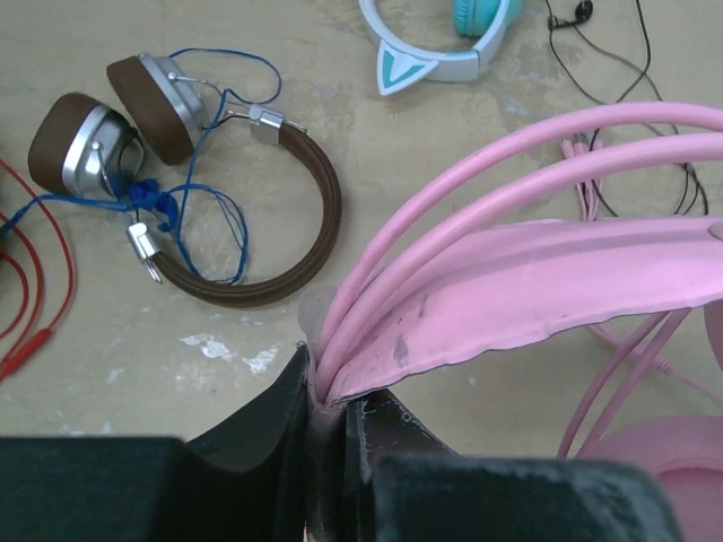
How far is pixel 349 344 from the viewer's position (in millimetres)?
106

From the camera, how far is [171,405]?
350 millimetres

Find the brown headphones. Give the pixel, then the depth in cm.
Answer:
(330,215), 35.6 cm

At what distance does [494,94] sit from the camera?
420 mm

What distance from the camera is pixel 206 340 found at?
36.2 centimetres

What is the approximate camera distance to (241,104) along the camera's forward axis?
1.353 ft

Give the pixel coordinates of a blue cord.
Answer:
(225,202)

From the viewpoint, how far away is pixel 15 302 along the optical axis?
1.196 feet

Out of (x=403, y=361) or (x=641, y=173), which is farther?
(x=641, y=173)

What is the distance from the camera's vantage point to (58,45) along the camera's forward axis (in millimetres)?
422

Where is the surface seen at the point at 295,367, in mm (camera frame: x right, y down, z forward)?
(-16, 24, 120)

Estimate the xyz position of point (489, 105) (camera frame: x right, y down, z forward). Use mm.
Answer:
(111, -142, 418)

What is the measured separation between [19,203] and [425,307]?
1.330 feet

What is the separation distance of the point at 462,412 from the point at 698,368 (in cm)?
18.7

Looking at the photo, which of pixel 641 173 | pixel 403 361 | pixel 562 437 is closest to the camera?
pixel 403 361

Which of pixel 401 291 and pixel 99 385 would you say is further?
pixel 99 385

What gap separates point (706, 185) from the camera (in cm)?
40.4

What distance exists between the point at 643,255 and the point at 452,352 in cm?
4.4

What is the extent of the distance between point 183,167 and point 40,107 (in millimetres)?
136
